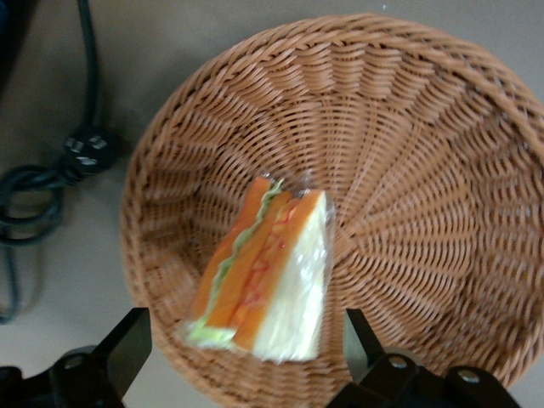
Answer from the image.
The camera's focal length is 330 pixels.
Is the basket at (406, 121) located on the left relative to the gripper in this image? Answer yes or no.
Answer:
no
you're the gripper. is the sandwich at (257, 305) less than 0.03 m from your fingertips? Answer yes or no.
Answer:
yes
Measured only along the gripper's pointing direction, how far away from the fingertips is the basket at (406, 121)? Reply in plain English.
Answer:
The fingertips would draw even with the basket at (406, 121) after a forward move of 7.8 cm.
